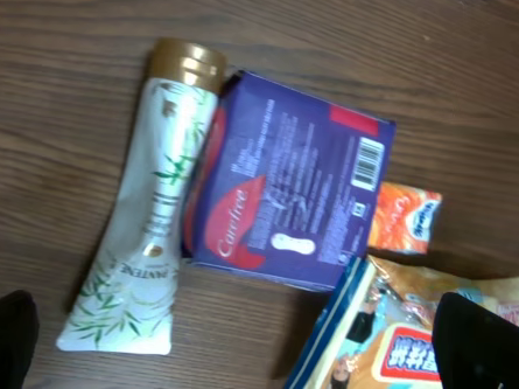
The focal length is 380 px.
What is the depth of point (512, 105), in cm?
34.3
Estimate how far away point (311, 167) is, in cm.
23.8
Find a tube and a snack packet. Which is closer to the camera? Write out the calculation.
Tube: at (118, 322), depth ≈ 24.8 cm
Snack packet: at (408, 206), depth ≈ 28.8 cm
Depths: 24.8 < 28.8
Answer: tube
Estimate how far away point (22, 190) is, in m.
0.25
